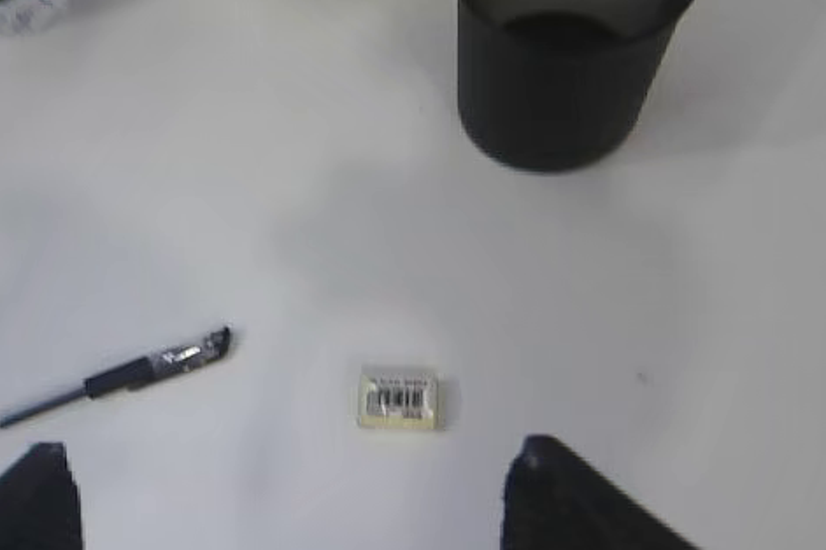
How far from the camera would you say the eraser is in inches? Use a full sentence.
In this image, the depth of the eraser is roughly 13.9 inches.
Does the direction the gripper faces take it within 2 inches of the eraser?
Nope
